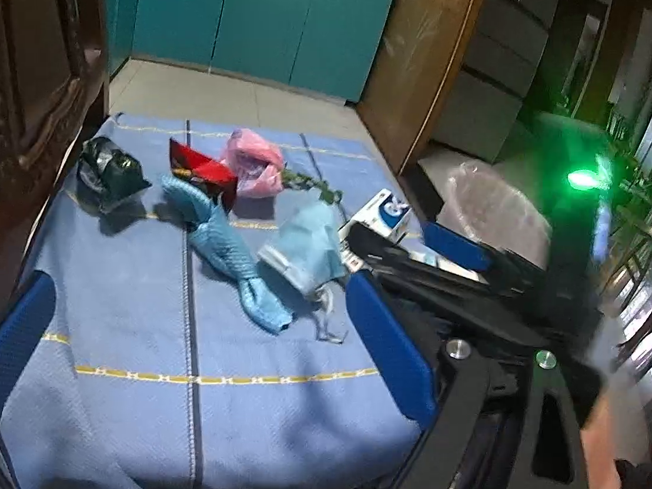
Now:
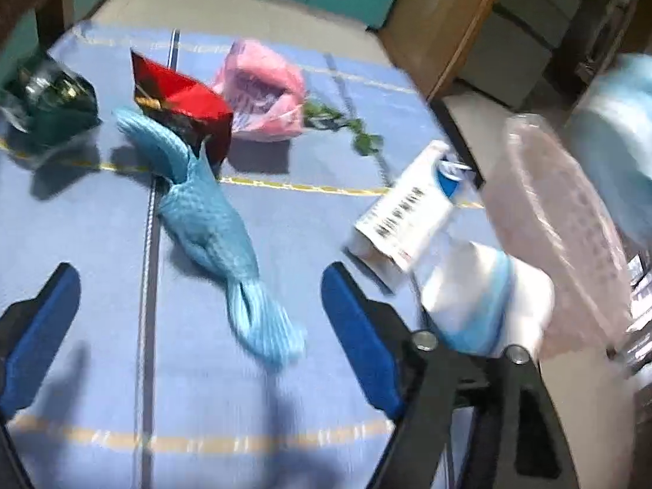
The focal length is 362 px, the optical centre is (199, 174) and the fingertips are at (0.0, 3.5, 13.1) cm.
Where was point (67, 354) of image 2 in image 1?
[136, 329]
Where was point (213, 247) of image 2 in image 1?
[229, 257]
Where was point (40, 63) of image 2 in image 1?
[104, 143]
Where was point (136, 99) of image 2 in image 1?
[172, 170]
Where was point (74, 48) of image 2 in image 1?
[111, 132]
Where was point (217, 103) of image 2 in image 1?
[225, 172]
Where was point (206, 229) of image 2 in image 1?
[224, 245]
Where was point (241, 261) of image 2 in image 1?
[248, 266]
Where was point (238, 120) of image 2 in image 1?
[240, 183]
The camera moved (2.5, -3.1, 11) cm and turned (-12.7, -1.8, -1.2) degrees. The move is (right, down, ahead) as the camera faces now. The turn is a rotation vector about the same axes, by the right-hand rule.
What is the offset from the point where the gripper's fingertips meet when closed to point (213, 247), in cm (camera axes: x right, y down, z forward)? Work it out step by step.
In image 1: (229, 257)
Lens distortion: small
Without the rotation = (229, 257) rotated by (12.7, 1.8, 1.2) degrees = (239, 176)
Parallax in y = 176 - 247 = -71 px
Pixels from centre = 176 - 174 = 2 px
Depth = (focal length × move down - pixels from centre × move ahead) / parallax = (362 × (-3.1) - 2 × 11) / (-71) = (-1122.2 - 22) / (-71) = -1144.2 / (-71) = 16.1 cm
Right of the camera = (x - centre x) × depth / focal length = (213 - 199) × 16.1 / 362 = 0.6 cm
Down from the camera = (y - centre y) × depth / focal length = (247 - 174) × 16.1 / 362 = 3.2 cm
Offset = (right, down, depth) - fingertips = (0.6, 3.2, 16.1) - (0.0, 3.5, 13.1) = (0.6, -0.3, 3.0) cm
Would closing now pinch that exact spot? no
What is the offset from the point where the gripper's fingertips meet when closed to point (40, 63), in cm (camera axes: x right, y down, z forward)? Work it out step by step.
In image 1: (104, 143)
Lens distortion: too large to triangulate
Depth by eye ≈ 21.2 cm
Right of the camera ≈ -10.3 cm
Down from the camera ≈ -7.2 cm
Offset = (right, down, depth) - fingertips = (-10.3, -7.2, 21.2) - (0.0, 3.5, 13.1) = (-10.3, -10.7, 8.1) cm
Would closing now pinch that exact spot? no
